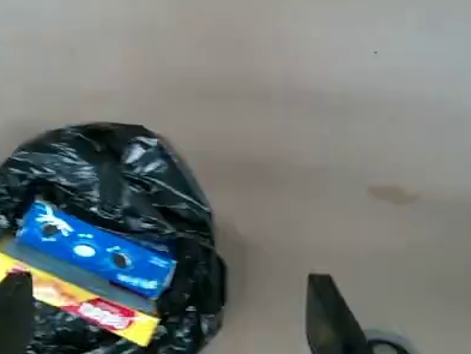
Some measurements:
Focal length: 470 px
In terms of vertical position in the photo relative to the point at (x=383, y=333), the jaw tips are further up.
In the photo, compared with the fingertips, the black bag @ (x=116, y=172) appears higher.
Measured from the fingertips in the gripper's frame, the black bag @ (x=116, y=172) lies 8.0 centimeters to the left, 3.4 centimeters down and 32.1 centimeters forward.
